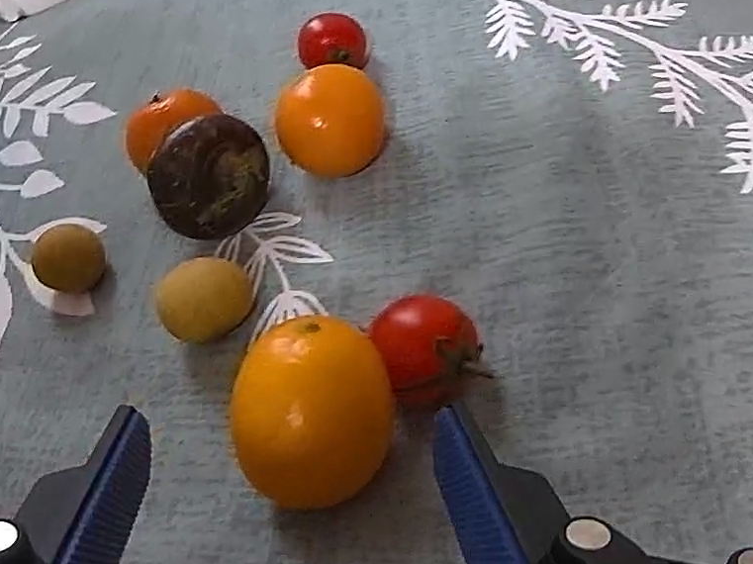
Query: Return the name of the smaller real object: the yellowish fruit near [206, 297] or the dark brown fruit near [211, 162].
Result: The yellowish fruit.
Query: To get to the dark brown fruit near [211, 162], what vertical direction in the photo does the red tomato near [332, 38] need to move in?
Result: Down.
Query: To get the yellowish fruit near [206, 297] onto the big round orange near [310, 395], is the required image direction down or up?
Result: Down.
